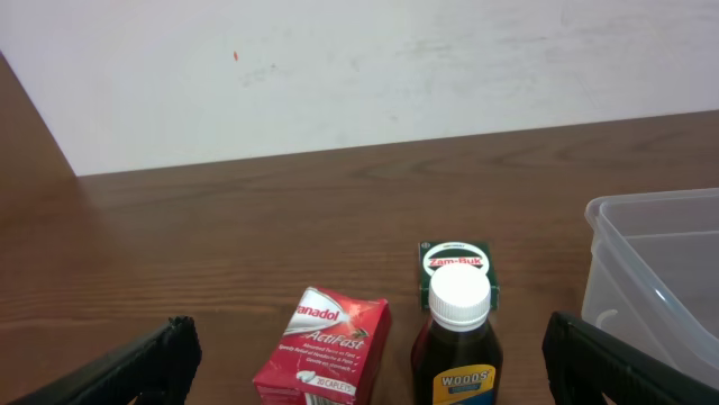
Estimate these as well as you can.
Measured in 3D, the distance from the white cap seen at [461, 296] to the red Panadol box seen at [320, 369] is 11.4 cm.
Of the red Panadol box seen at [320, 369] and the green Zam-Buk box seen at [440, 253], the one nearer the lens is the red Panadol box.
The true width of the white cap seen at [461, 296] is 2.9 cm.
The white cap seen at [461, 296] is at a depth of 17.6 cm.
